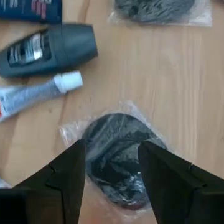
Euclidean distance, fingertips → the grey roll-on bottle at x=48, y=48?
Answer:
12.5 centimeters
Is the small white tube at x=31, y=95 leftward or rightward of the gripper?
Answer:
left
After a 5 centimeters push forward along its pointing axis, is the end effector still shy of the small white tube at x=31, y=95? Return a boolean.
Answer:
true
In the approach direction, what's the distance between the fingertips and the dark bagged pouch at x=117, y=158?
Answer:
6.6 centimeters
